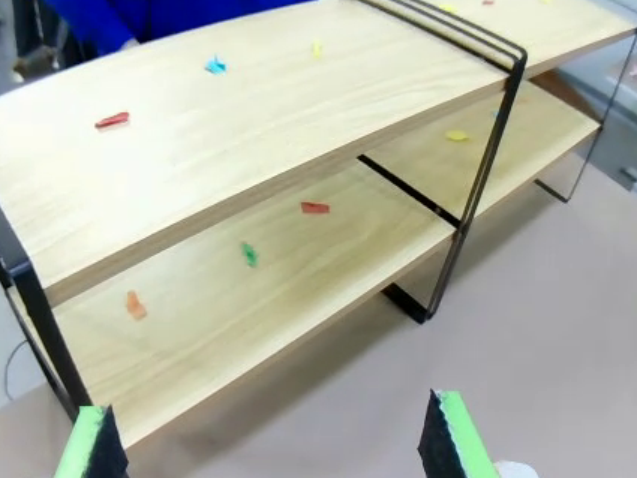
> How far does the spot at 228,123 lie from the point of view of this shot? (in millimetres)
~325 mm
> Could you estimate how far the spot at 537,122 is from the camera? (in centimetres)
~74.1 cm
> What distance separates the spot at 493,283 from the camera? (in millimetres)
~724 mm
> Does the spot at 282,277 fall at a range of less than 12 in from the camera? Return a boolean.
false
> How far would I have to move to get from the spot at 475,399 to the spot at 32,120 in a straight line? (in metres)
~0.530 m
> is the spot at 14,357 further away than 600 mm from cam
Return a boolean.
true
